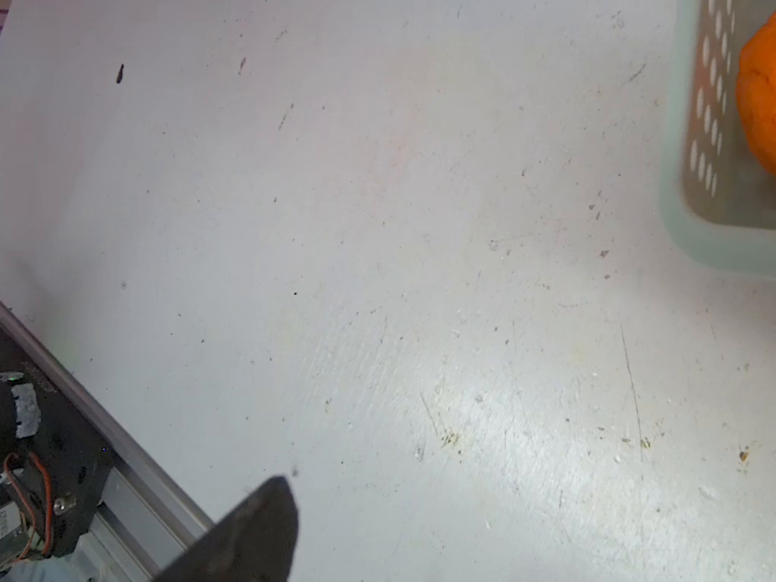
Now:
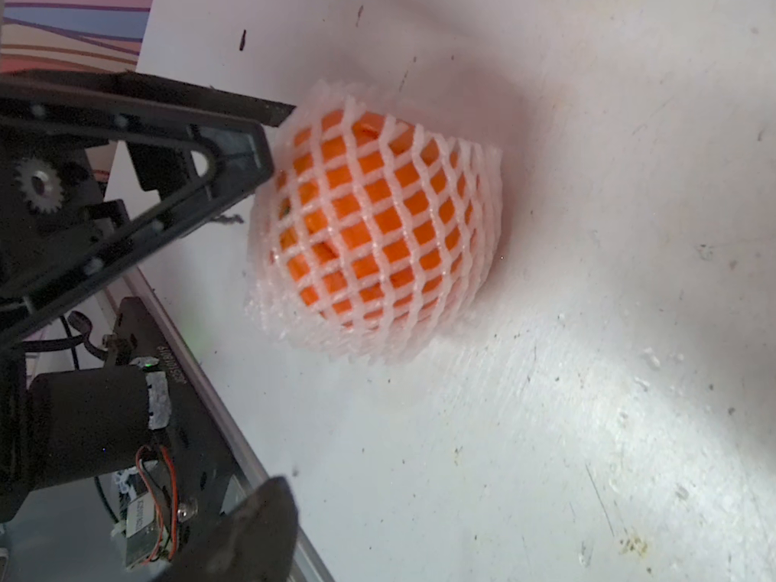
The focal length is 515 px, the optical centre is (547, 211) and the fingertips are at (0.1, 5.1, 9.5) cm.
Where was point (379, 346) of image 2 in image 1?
[261, 332]
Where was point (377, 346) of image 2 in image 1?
[259, 332]
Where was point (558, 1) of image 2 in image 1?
[403, 75]
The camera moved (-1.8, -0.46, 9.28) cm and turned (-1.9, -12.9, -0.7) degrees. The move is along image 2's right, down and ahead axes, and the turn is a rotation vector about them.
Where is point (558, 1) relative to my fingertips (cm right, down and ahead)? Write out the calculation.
Same point in image 1: (403, 75)
Lens distortion: small
With the camera's turn undone = (403, 75) rotated by (1.9, 12.9, 0.7) degrees = (523, 61)
Disparity in y = 61 - 1 = 60 px
Pixels from centre = 61 - 211 = -150 px
Depth = (focal length * move down - pixels from centre * move ahead) / disparity = (515 * (-0.46) - (-150) * 9.28) / 60 = (-236.9 - (-1392)) / 60 = 1155.1 / 60 = 19.3 cm
Right of the camera: about 0.4 cm
Down from the camera: about -7.3 cm
From the fingertips = (right, down, depth) - fingertips = (0.4, -7.3, 19.3) - (0.1, 5.1, 9.5) = (0.3, -12.4, 9.8) cm
Between the fingers? no
